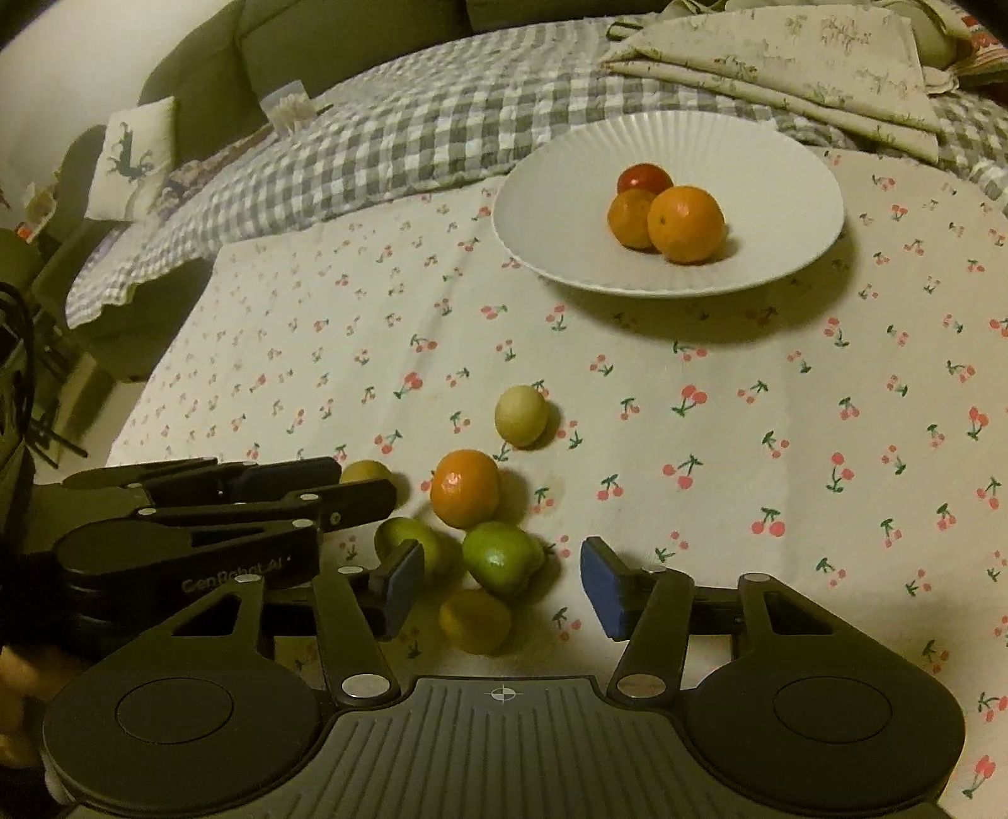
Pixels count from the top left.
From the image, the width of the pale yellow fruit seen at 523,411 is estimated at 1.0 inches.
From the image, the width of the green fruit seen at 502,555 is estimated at 1.1 inches.
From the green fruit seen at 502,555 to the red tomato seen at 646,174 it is 9.3 inches.
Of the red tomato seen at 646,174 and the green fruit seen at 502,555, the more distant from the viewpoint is the red tomato.
